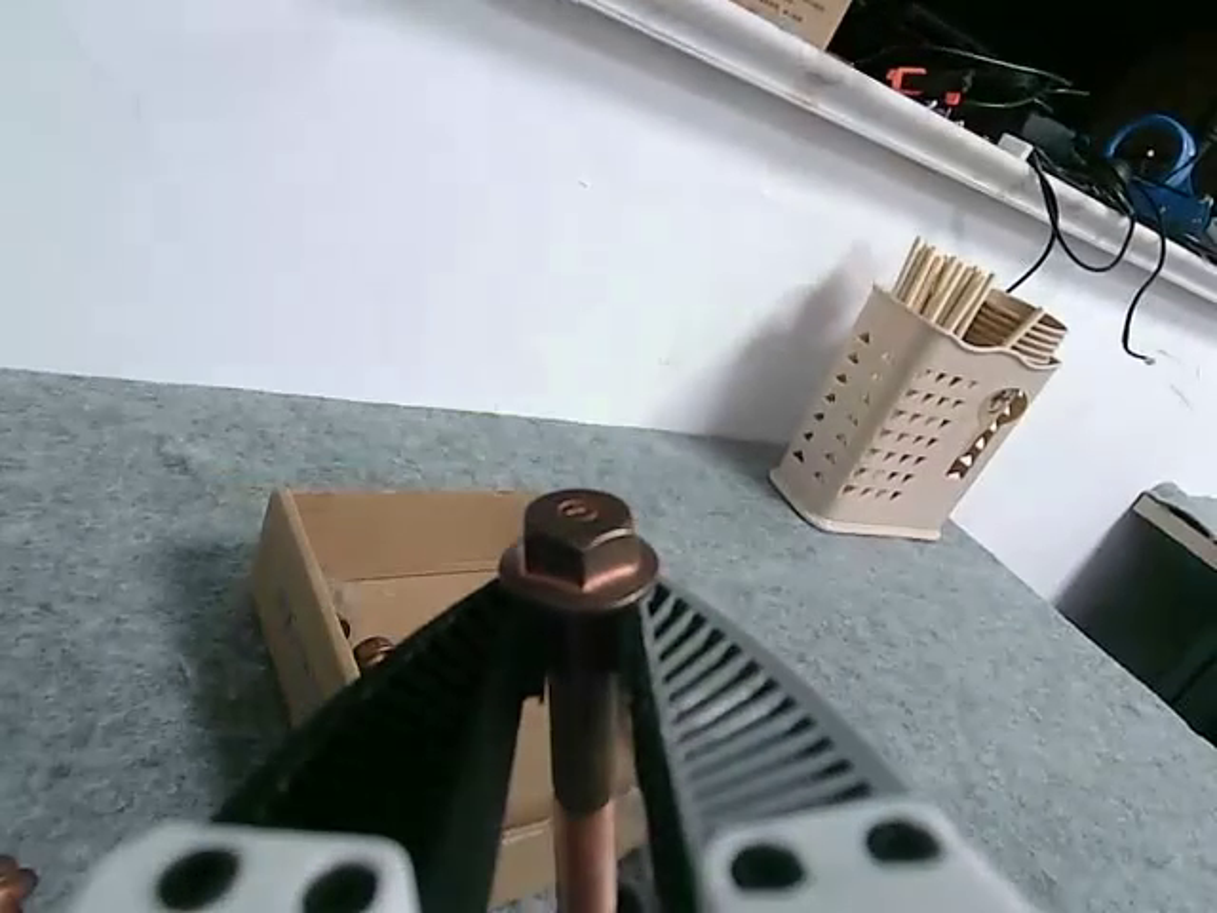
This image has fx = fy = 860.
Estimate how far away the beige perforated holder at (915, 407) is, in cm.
62.9
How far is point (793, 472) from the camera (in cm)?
65.3
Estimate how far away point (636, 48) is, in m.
0.478
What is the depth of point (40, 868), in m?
0.227
